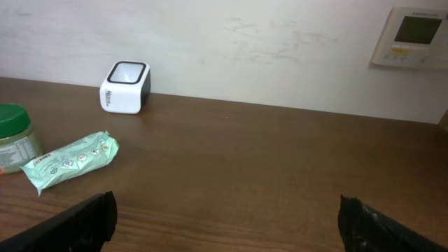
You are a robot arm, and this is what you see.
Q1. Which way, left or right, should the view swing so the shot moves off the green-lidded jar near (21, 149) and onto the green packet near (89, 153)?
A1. Right

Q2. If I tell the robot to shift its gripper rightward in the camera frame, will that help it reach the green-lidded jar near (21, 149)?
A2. No

